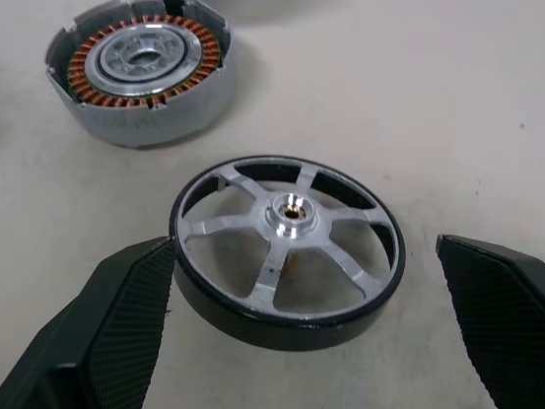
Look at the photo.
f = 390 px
Next, the distance between the surface at (x=230, y=296) and the surface at (x=139, y=25). In meters, please. Reply in plain English.
Close to 0.159 m.
Next, the distance between the surface at (x=112, y=200) and the surface at (x=182, y=186). In meters, please. Reply in plain English.
Close to 0.031 m.
Next, the distance between the surface at (x=190, y=9) and the surface at (x=509, y=345). In meters, please. Reply in plain English.
Close to 0.207 m.
Depth estimate for the surface at (x=190, y=9), please. In meters, please. Reply in plain English.
I'd estimate 0.207 m.
What's the distance to the surface at (x=112, y=200) from the camera position? In meters, please. Reply in plain English.
0.167 m or so.
i need the depth for the surface at (x=509, y=345)
In meters, please. Reply in plain English.
The surface at (x=509, y=345) sits about 0.074 m away.
What's the distance from my viewpoint to the surface at (x=90, y=298)? In meters, please. Reply in plain English.
Maybe 0.066 m.
